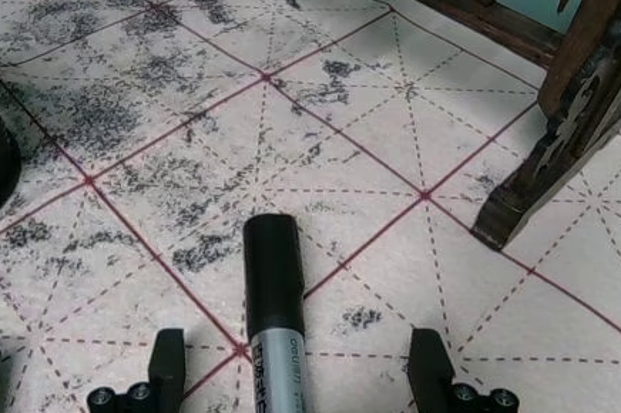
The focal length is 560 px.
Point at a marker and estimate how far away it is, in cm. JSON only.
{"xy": [272, 268], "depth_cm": 18.8}
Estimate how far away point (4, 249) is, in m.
0.21
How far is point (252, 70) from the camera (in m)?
0.29
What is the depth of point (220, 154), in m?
0.25
